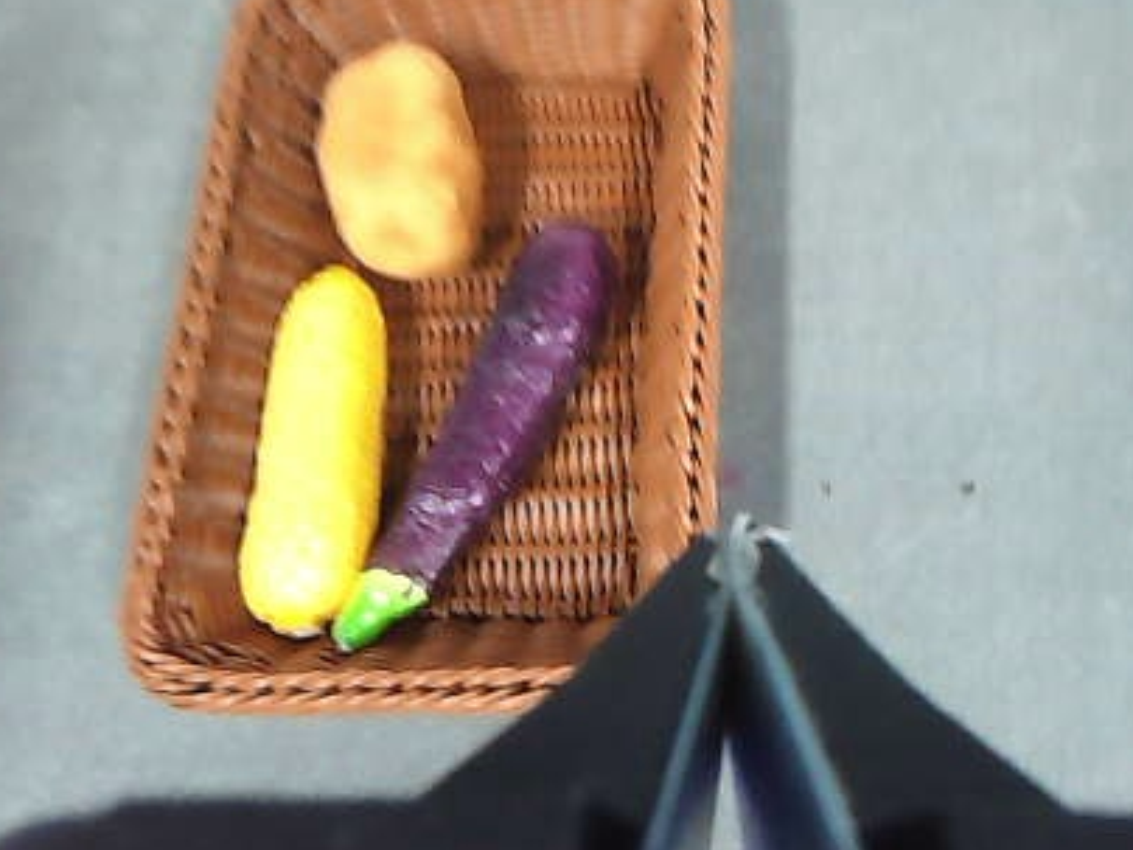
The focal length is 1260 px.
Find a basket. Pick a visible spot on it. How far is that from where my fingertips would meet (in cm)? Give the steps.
Where the fingertips would meet: at (744, 562), depth ≈ 13.4 cm
Basket: at (584, 43), depth ≈ 51.9 cm
Forward = object depth - fingertip depth = 51.9 - 13.4 = 38.5 cm
Right of the fingertips ≈ -6.6 cm
Down from the fingertips ≈ -13.9 cm
Straight-line distance = sqrt(forward^2 + right^2 + down^2) = sqrt(38.5^2 + (-6.6)^2 + (-13.9)^2) = 41.5 cm
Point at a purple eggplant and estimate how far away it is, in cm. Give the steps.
Location: (551, 315)
Edge pixels: (398, 618), (594, 230)
Span in pixels = sqrt((594 - 398)^2 + (618 - 230)^2) = 435 px
Real span ≈ 15.1 cm
Depth = focal length * real span / span in pixels = 1260 * 15.1 / 435 = 43.7 cm
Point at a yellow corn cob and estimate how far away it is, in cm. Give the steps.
Location: (315, 497)
Edge pixels: (292, 635), (350, 270)
Span in pixels = sqrt((350 - 292)^2 + (635 - 270)^2) = 370 px
Real span ≈ 13.1 cm
Depth = focal length * real span / span in pixels = 1260 * 13.1 / 370 = 44.6 cm
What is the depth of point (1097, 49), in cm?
53.6
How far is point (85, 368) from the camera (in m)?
0.514
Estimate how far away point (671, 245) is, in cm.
46.9
